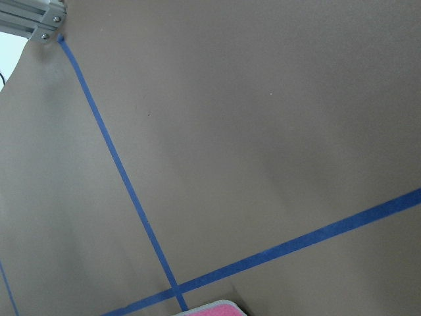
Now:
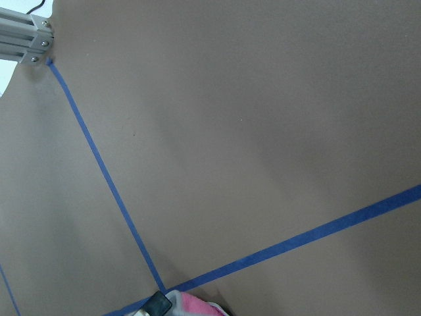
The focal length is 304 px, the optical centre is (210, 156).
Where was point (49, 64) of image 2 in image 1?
[60, 41]
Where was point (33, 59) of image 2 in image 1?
[43, 36]
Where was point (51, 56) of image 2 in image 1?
[63, 32]
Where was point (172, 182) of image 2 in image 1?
[188, 167]
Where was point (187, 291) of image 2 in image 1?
[204, 288]
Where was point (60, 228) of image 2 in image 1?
[64, 217]
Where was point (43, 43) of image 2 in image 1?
[55, 18]
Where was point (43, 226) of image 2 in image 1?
[46, 215]
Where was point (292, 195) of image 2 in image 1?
[326, 180]
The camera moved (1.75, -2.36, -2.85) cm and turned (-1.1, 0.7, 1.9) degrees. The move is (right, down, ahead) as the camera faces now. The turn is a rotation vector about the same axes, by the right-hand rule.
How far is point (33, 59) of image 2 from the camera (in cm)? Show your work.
Match in image 1: (43, 36)
Lens distortion: small
With the camera's turn undone = (43, 36) rotated by (1.1, -0.7, -1.9) degrees = (33, 34)
Disparity in y = 34 - 59 = -25 px
Pixels from centre = 34 - 156 = -122 px
Depth = (focal length * move down - pixels from centre * move ahead) / disparity = (304 * (-2.36) - (-122) * (-2.85)) / (-25) = (-717.44 - 347.7) / (-25) = -1065.14 / (-25) = 42.6 cm
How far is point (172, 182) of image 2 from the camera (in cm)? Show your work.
Match in image 1: (188, 167)
Lens distortion: small
With the camera's turn undone = (188, 167) rotated by (1.1, -0.7, -1.9) degrees = (185, 162)
Disparity in y = 162 - 182 = -20 px
Pixels from centre = 162 - 156 = 6 px
Depth = (focal length * move down - pixels from centre * move ahead) / disparity = (304 * (-2.36) - 6 * (-2.85)) / (-20) = (-717.44 - (-17.1)) / (-20) = -700.34 / (-20) = 35.0 cm
